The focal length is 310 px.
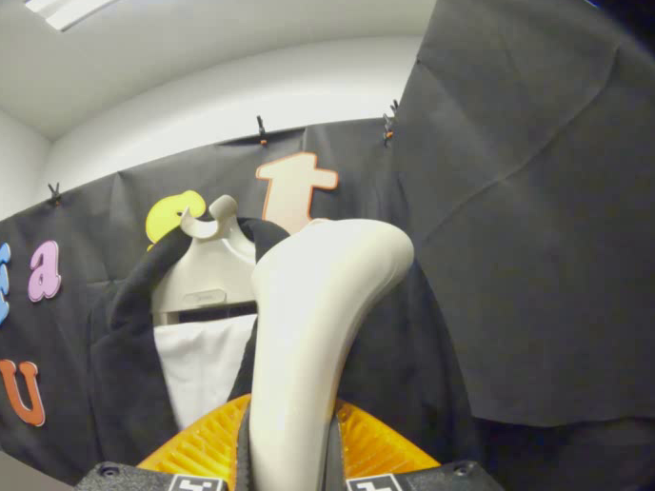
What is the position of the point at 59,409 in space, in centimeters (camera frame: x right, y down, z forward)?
(-81.4, 56.0, 51.8)

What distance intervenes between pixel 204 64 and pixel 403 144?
4.248 feet

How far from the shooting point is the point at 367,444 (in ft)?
0.28

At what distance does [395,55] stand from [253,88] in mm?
650

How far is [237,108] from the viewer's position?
1038 mm

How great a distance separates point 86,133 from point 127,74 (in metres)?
0.45

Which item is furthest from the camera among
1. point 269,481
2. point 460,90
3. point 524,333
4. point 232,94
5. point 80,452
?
point 232,94

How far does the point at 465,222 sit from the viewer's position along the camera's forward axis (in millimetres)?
405

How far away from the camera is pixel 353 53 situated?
108.9cm

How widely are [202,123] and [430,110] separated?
3.099ft

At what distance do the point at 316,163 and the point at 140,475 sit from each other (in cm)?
68.8

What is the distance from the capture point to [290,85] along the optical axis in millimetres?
1034

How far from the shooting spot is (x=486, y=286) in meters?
0.36

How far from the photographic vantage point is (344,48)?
3.634ft

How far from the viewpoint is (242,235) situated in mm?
283

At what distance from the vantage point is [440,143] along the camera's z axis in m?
0.43

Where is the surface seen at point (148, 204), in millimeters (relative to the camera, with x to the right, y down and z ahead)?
(-459, -135, 693)

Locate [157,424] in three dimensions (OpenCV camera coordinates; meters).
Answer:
(-0.139, 0.171, 0.184)

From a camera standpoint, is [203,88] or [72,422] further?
[203,88]

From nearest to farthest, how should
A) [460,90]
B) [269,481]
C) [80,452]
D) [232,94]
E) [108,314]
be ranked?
[269,481], [108,314], [460,90], [80,452], [232,94]

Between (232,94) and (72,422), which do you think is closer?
(72,422)

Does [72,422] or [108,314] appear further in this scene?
[72,422]

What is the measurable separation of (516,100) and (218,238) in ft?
1.19
